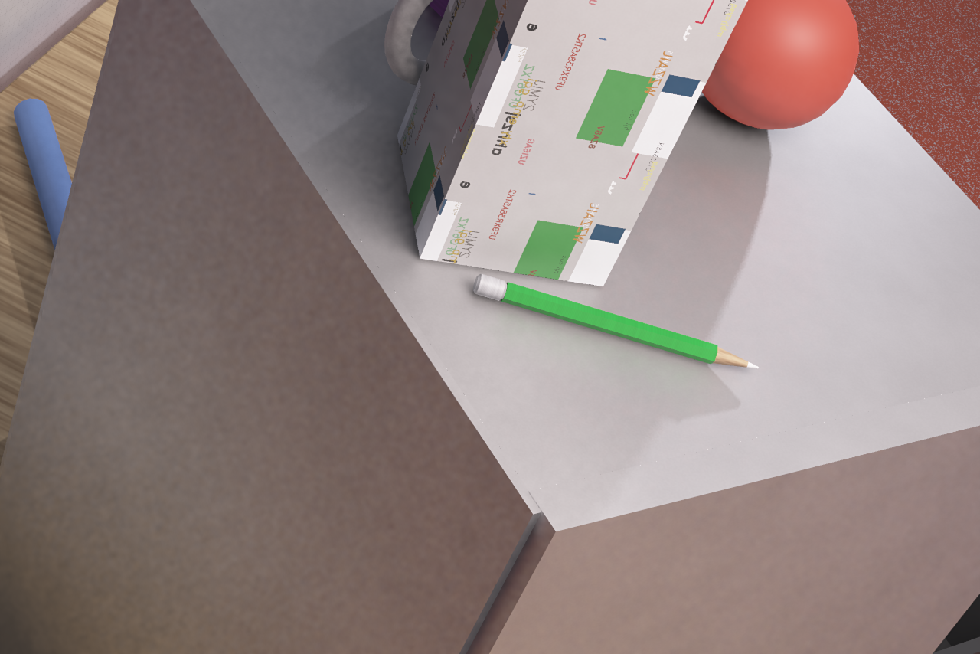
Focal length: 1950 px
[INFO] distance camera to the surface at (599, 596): 68 centimeters
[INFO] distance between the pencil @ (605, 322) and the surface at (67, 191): 75 centimeters
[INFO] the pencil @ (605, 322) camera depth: 71 centimeters
